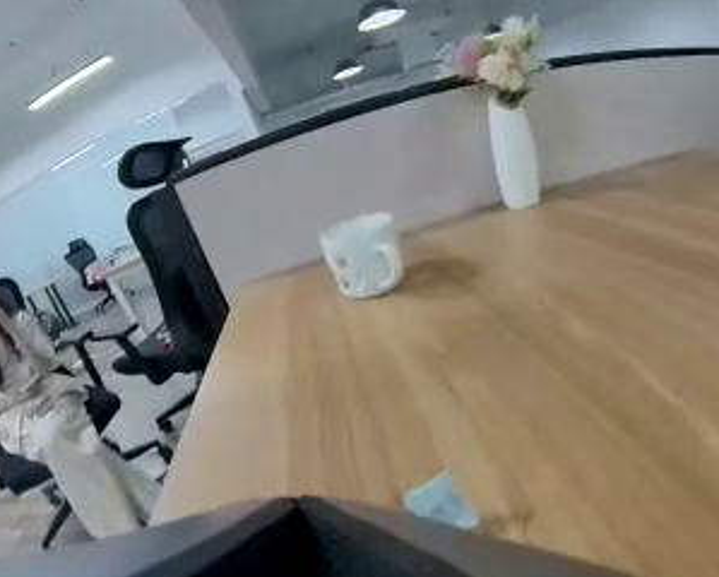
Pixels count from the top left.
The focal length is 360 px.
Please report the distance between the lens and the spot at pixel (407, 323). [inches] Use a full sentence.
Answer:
The estimated depth of the spot at pixel (407, 323) from the camera is 15.3 inches.
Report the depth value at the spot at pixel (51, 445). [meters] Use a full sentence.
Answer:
The spot at pixel (51, 445) sits 0.769 meters from the camera.
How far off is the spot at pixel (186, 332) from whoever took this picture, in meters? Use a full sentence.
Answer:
In camera coordinates, the spot at pixel (186, 332) has a depth of 1.162 meters.
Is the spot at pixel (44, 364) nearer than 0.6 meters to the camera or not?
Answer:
No.
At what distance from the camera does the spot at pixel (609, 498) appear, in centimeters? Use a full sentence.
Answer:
The estimated depth of the spot at pixel (609, 498) from the camera is 15.9 centimeters.
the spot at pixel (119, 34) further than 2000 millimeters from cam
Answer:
Yes.
